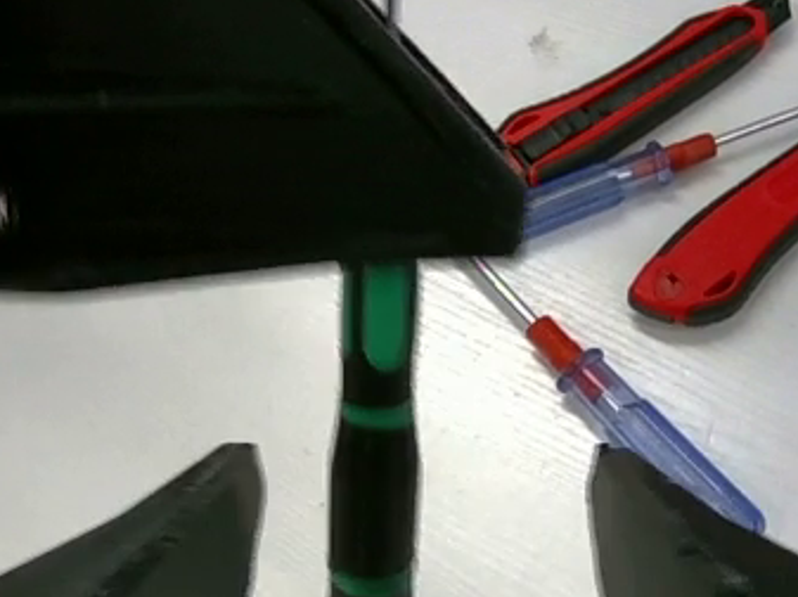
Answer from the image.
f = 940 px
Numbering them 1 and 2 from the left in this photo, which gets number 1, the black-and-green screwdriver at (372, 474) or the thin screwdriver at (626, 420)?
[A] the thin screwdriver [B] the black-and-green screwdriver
B
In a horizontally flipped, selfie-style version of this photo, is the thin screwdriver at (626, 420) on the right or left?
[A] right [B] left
B
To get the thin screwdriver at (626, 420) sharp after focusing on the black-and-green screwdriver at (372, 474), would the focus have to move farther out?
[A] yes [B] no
A
